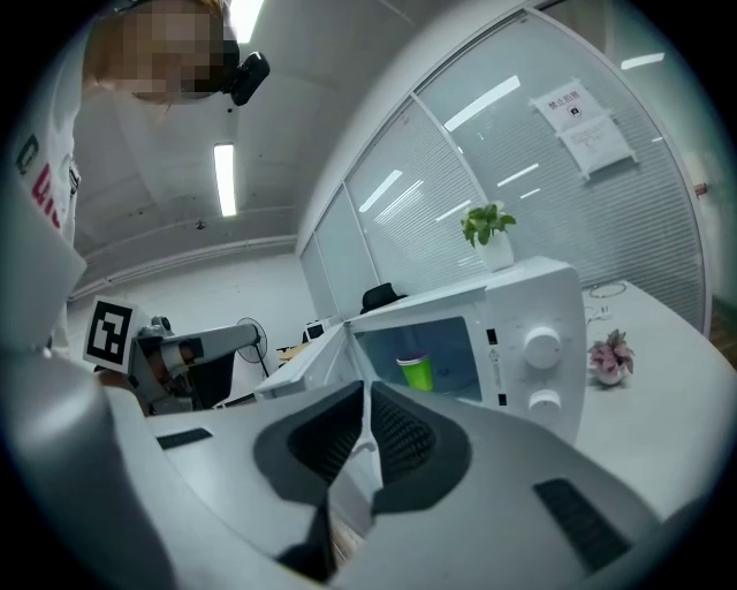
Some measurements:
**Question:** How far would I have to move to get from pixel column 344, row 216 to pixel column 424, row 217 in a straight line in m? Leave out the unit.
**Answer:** 1.05

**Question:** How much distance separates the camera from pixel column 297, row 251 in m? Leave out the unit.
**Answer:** 3.37

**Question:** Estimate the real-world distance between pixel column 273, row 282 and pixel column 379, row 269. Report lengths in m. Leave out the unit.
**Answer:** 2.60

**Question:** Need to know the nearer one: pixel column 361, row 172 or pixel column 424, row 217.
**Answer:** pixel column 424, row 217

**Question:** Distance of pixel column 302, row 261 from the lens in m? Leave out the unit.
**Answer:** 3.36

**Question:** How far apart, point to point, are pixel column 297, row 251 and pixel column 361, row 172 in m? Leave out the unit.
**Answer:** 2.37

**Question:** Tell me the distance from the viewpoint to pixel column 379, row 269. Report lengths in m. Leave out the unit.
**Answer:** 1.63

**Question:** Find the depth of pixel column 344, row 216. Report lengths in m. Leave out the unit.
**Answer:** 1.86

